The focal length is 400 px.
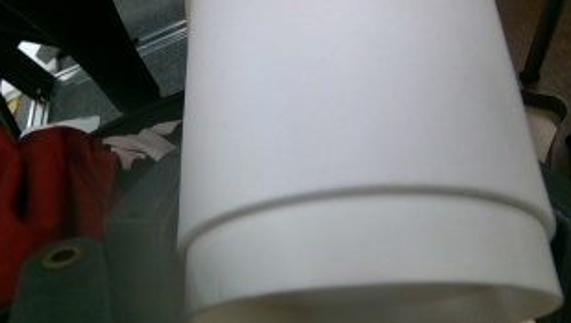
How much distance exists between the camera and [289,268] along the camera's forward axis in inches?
2.06

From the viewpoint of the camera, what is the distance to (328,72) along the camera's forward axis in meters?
0.06

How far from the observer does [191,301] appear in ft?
0.21

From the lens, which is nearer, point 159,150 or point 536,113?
point 536,113

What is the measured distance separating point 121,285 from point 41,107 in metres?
1.61

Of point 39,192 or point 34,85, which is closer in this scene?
point 39,192

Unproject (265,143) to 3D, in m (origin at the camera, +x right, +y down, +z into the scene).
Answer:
(-0.003, -0.003, 0.058)

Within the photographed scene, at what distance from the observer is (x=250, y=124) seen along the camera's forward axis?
0.06 meters

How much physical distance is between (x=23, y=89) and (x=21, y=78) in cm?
4.0

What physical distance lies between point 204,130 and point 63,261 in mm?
31

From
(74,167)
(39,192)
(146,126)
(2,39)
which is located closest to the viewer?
(39,192)

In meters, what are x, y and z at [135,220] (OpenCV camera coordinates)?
(-0.025, 0.010, 0.069)

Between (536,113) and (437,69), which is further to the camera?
(536,113)

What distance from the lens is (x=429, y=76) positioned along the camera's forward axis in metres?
0.06

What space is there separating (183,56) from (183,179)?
1.29 meters

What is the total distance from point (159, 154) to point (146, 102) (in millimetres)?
223

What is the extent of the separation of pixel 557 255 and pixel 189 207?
64 millimetres

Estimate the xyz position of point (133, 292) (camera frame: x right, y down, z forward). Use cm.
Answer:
(-2.4, 2.1, 6.6)

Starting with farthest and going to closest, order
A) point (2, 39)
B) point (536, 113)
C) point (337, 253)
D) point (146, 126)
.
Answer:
point (2, 39), point (146, 126), point (536, 113), point (337, 253)

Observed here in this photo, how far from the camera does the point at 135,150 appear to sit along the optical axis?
36.1cm

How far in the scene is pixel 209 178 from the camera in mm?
63

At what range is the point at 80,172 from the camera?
31.8cm

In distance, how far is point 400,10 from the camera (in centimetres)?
6.1
